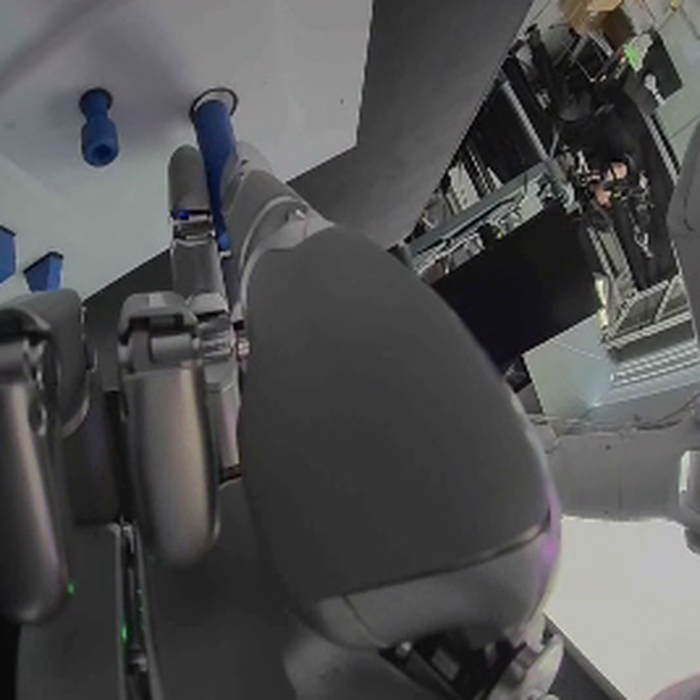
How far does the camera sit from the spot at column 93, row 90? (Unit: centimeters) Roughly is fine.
The depth is 9 cm.
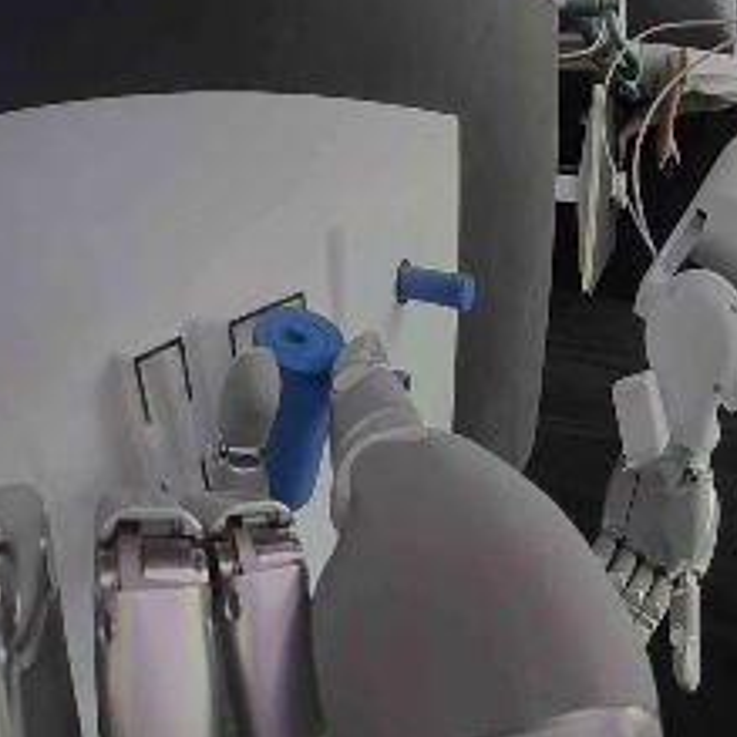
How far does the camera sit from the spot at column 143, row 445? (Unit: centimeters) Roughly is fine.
The depth is 14 cm.
